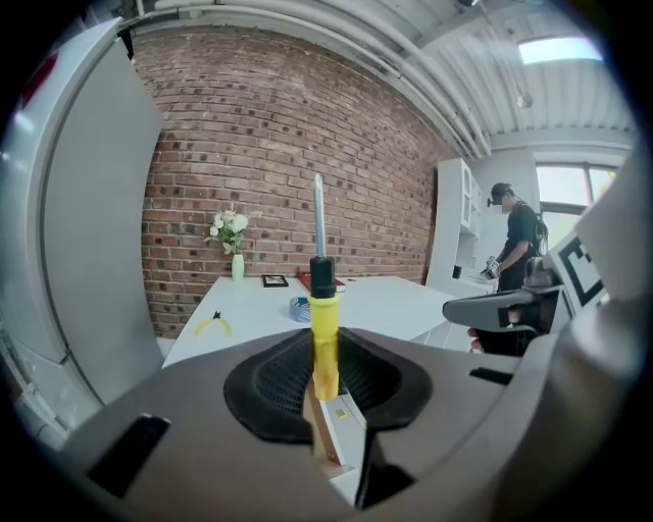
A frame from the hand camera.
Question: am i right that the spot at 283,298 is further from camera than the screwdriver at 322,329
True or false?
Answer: True

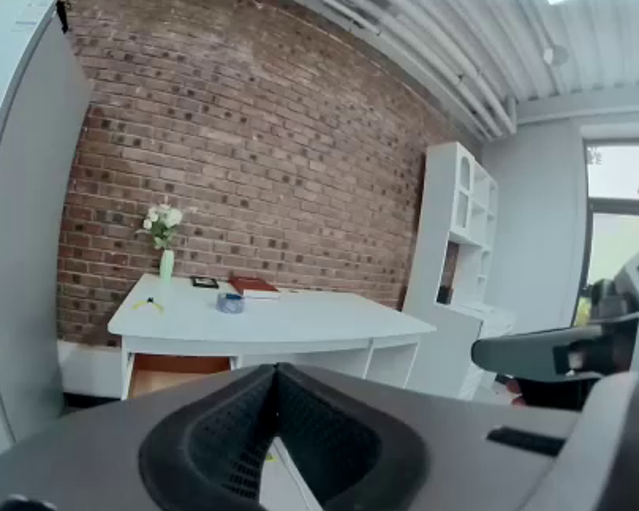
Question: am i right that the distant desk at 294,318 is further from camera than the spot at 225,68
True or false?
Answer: False

